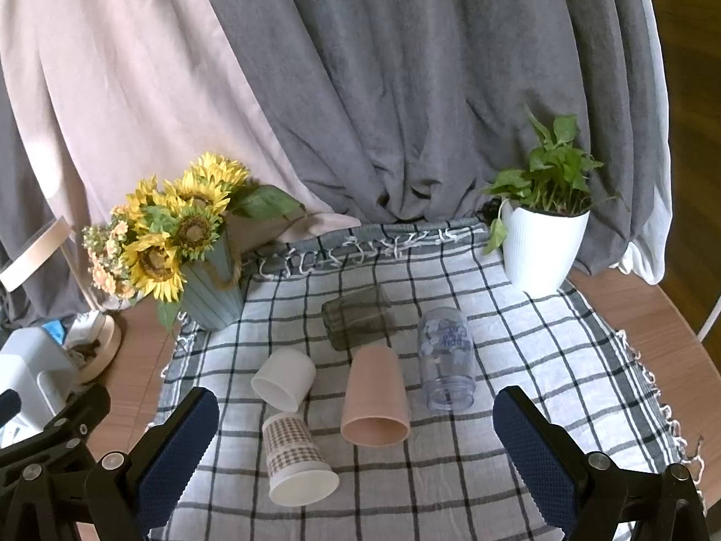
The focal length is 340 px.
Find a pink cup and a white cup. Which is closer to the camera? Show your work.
Pink cup: pixel (375, 404), depth ≈ 33.5 cm
White cup: pixel (285, 379), depth ≈ 38.8 cm
Comparison: 33.5 < 38.8
Closer to the camera: pink cup
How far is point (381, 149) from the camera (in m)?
0.528
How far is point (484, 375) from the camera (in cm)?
41.0
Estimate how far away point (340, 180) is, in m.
0.619
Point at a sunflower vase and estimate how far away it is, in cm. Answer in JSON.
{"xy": [212, 289], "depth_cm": 49.8}
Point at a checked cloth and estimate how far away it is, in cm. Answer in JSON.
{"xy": [405, 529], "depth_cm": 28.2}
